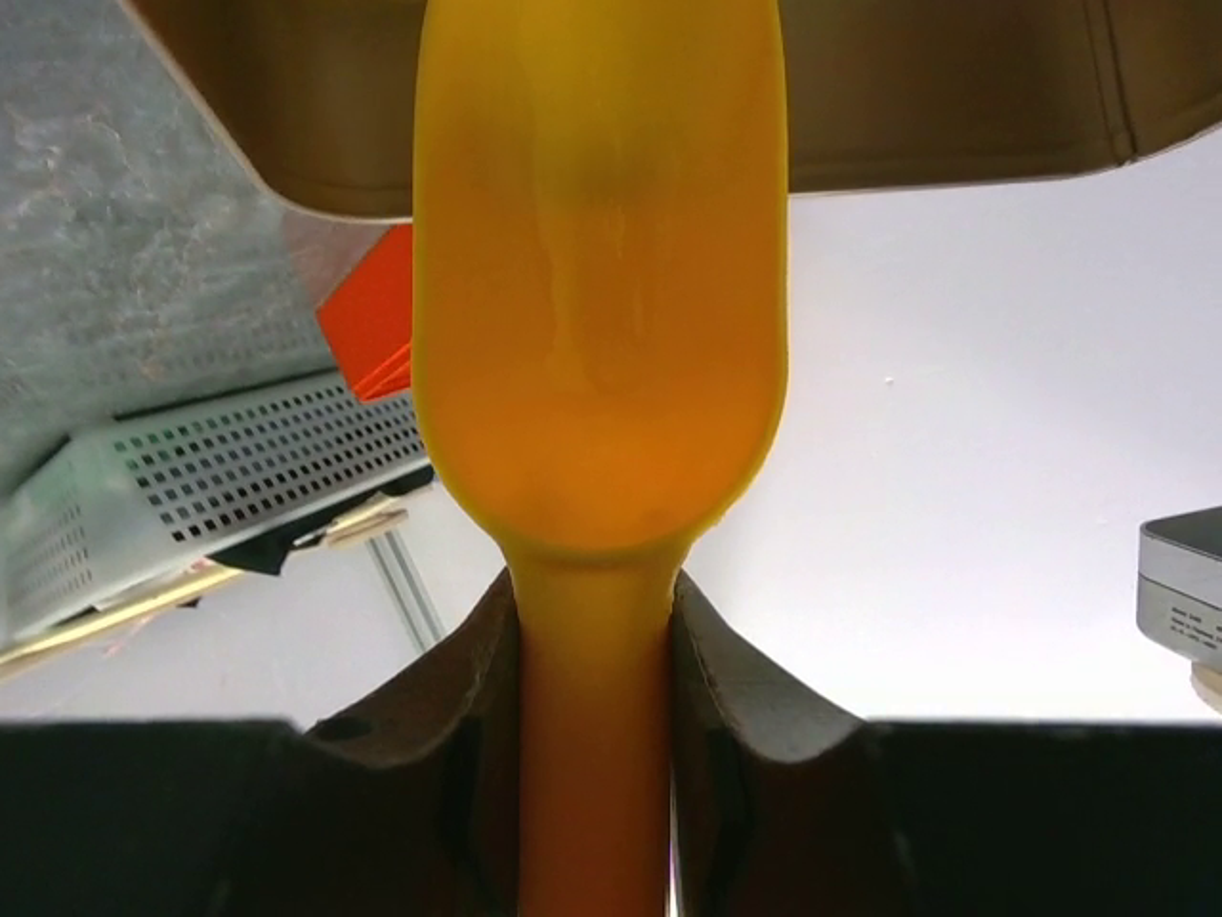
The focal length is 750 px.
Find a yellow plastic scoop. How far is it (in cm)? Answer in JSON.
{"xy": [600, 354], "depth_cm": 10.3}
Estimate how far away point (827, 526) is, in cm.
61.8
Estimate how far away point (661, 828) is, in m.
0.111
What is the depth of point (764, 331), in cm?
10.6
